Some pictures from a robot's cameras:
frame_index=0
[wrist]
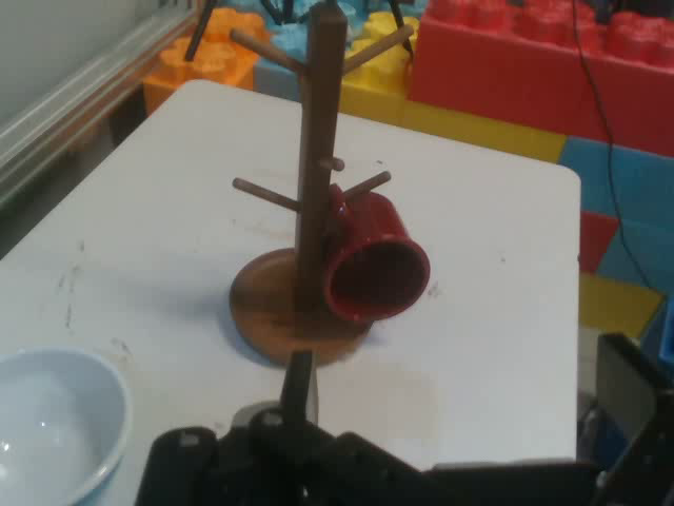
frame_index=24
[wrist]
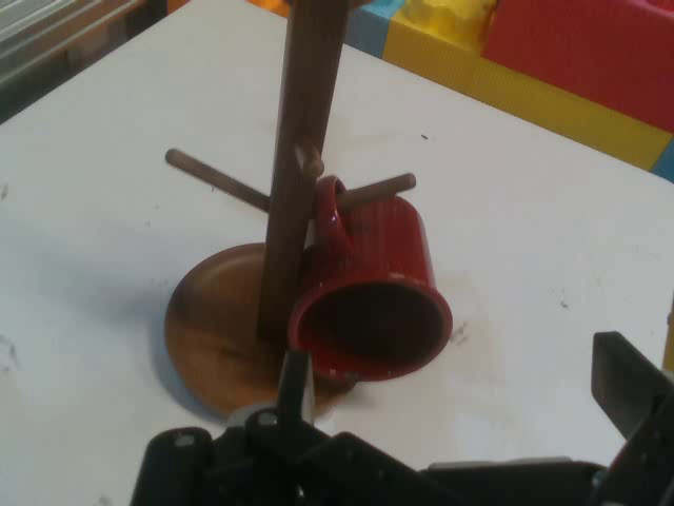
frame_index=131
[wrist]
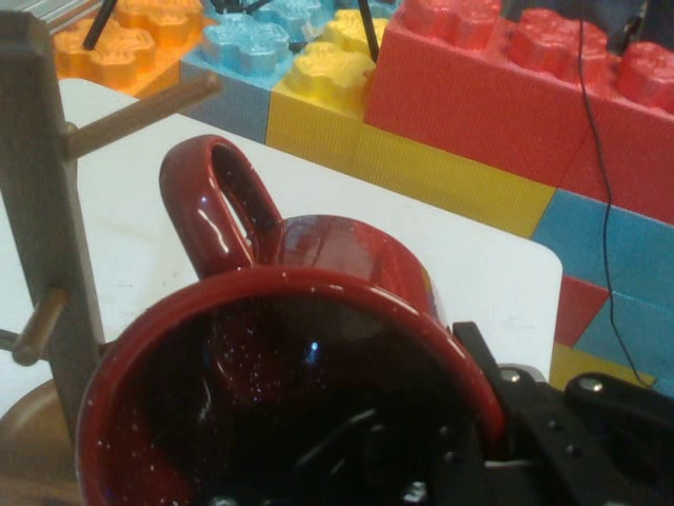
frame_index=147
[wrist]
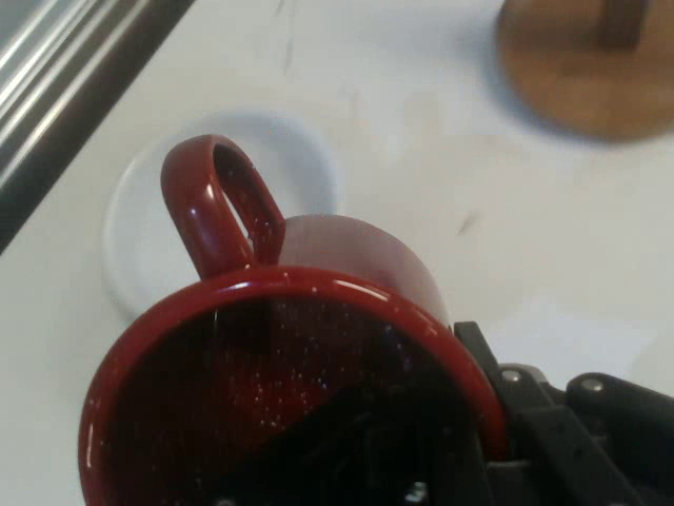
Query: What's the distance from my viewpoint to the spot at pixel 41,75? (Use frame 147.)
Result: 46.9cm.
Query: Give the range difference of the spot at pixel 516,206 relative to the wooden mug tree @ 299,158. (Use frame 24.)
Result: 32.9cm.
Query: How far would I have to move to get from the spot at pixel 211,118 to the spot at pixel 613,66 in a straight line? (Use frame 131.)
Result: 59.6cm.
